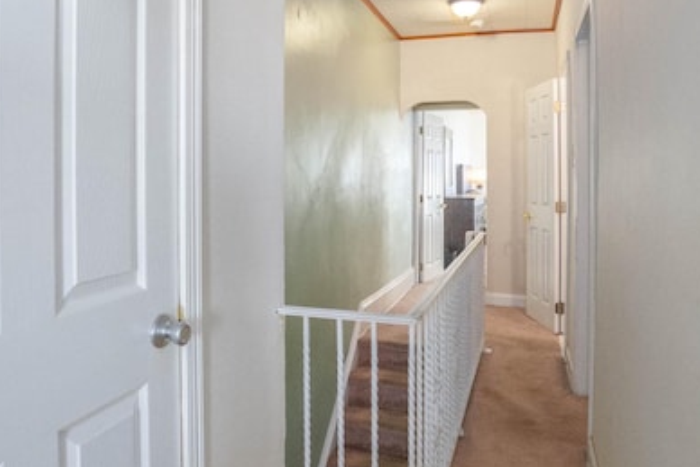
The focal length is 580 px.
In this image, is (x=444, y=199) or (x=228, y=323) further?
(x=444, y=199)

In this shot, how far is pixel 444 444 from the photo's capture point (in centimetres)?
249

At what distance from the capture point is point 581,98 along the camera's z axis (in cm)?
335

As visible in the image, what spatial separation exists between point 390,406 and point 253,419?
8.37 feet

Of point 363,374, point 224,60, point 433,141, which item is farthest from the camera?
point 433,141

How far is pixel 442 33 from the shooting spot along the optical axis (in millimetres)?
5528

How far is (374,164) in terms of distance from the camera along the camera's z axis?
4.99 metres

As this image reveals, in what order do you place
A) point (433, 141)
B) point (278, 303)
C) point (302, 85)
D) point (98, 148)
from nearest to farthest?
point (98, 148) < point (278, 303) < point (302, 85) < point (433, 141)

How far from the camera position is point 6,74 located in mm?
832

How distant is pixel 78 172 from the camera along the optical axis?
99 cm

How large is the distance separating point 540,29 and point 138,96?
497 cm

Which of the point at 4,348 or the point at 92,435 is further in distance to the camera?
the point at 92,435

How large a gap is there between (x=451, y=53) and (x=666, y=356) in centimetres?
477

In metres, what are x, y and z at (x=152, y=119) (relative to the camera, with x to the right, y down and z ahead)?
(-0.41, -0.24, 1.19)

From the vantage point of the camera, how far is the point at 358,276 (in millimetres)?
4522

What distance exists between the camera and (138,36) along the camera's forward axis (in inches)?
44.8

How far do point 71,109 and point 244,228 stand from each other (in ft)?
2.36

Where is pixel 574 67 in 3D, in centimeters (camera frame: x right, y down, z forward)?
(130, -97, 342)

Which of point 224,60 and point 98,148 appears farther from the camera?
point 224,60

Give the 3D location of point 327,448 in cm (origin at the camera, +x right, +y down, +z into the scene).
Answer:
(-16, 143, 400)

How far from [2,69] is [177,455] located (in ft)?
2.98

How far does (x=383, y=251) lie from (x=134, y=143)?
4.20m

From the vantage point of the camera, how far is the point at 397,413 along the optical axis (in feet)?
13.5
